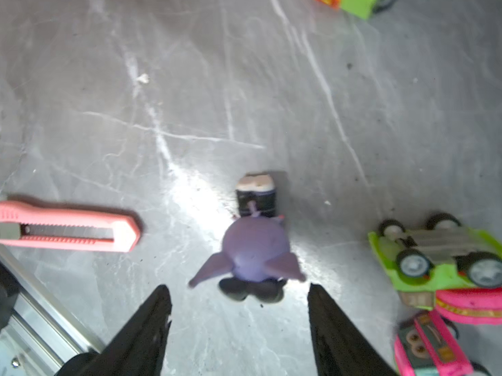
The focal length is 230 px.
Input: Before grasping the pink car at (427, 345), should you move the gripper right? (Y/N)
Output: Y.
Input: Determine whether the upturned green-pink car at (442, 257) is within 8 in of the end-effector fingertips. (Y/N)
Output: Y.
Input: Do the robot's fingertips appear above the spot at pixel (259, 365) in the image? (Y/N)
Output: Y.
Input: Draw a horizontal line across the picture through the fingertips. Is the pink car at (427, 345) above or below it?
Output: Below.
